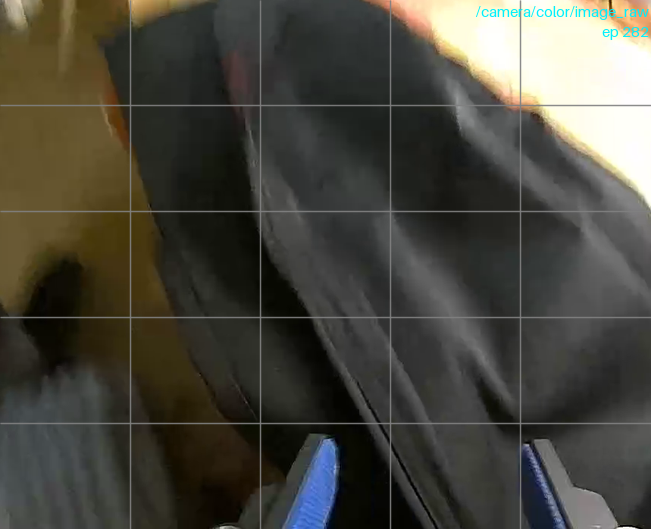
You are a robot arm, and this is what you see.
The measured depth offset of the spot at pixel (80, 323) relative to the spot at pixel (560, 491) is 543 mm.
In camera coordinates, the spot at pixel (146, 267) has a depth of 659 mm.
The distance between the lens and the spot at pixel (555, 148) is 268 mm.
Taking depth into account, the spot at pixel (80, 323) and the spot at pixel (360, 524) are 602 mm apart.
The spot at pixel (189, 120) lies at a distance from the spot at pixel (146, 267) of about 436 mm.
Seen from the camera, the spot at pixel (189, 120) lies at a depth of 271 mm.
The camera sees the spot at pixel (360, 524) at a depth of 147 mm.
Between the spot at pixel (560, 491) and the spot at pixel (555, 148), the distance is 248 mm.
